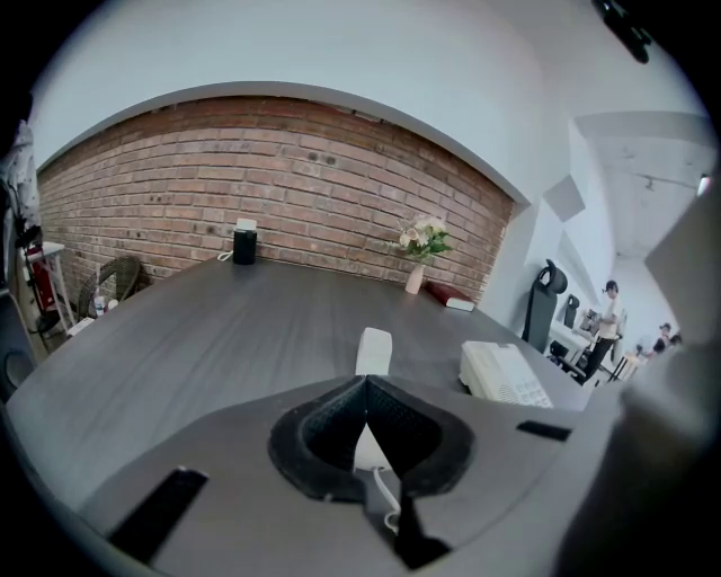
Straight-line distance, pixel (250,195) to pixel (344,209)? Measure in inches. Just the number.
15.2

Straight-line distance, pixel (434,363) to pixel (252,176)? Measure in inches. Just the number.
33.7

Straight-line distance, pixel (277,400) to pixel (474,149)? Measure in inches. Just the number.
37.2

Pixel (434,363) or pixel (474,149): which one is farther away from the camera?
pixel (474,149)

What is the distance between the camera and pixel (250,195)? Measure in inches. Just the number.
21.7

